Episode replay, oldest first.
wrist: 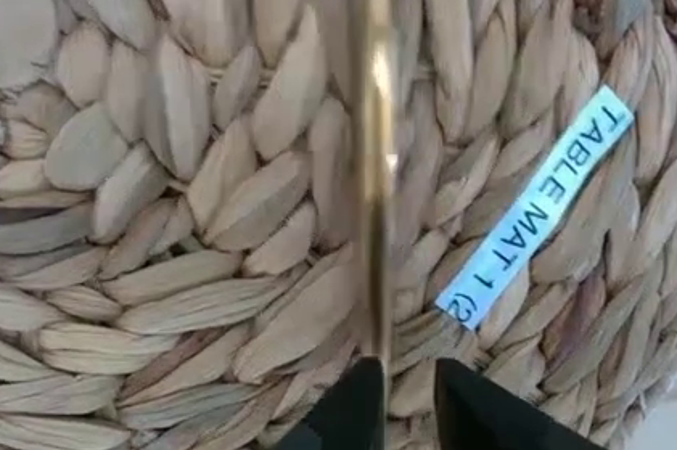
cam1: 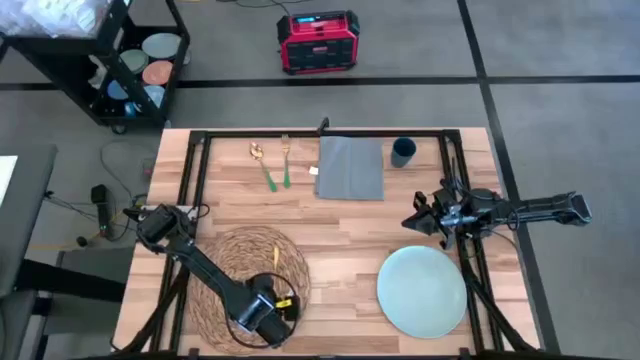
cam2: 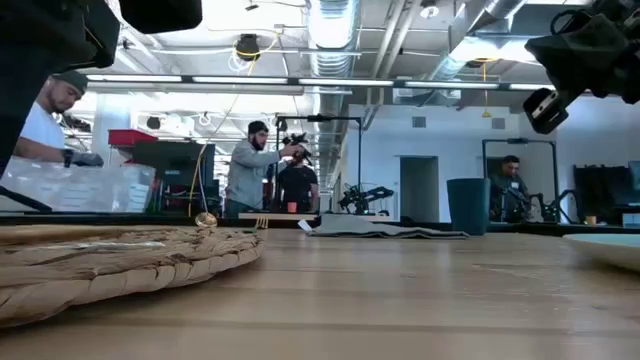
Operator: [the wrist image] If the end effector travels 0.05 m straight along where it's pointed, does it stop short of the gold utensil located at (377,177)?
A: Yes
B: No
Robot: B
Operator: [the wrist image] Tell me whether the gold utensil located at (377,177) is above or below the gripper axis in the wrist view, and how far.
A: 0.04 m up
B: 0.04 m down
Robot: A
